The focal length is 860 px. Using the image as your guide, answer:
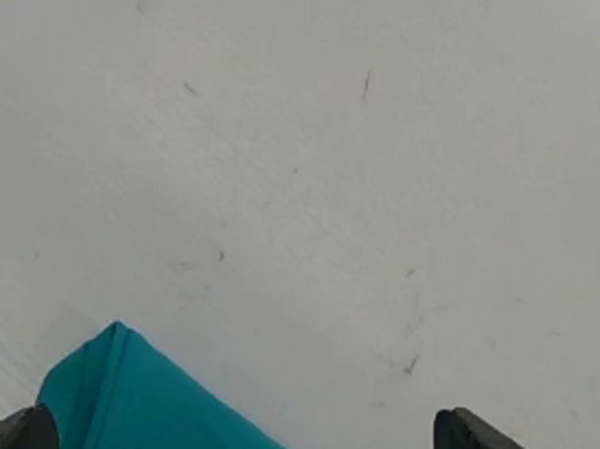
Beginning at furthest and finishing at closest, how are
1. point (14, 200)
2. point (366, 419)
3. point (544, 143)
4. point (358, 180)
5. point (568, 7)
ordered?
point (568, 7)
point (544, 143)
point (358, 180)
point (366, 419)
point (14, 200)

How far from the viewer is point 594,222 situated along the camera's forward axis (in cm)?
44.8

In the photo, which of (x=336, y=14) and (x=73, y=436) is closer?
(x=73, y=436)

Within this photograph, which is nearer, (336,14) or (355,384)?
(355,384)

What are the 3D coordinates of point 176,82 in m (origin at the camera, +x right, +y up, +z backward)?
(-0.052, 0.059, -0.368)

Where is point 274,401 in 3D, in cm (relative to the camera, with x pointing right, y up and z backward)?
(-1.0, -7.1, -34.1)

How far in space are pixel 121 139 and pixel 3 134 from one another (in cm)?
4.6

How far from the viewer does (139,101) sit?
1.175 ft

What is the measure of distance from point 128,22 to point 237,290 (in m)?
0.121

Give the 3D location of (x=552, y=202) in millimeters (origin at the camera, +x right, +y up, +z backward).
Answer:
(127, 10, -439)

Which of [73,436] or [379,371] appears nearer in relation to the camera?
[73,436]

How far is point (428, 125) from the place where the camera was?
1.377ft

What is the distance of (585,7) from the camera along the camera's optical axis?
49.4 centimetres

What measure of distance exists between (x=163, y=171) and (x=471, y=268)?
0.495ft

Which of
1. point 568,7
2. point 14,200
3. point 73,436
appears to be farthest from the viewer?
point 568,7

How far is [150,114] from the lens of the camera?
358 mm

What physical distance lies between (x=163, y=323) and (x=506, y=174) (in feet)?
0.638

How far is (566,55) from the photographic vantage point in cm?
47.6

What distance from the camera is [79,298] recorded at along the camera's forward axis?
1.054 feet

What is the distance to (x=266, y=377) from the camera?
13.50 inches

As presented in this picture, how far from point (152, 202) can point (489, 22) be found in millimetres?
214

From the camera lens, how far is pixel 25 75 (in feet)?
1.119

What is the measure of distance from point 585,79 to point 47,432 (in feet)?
1.325
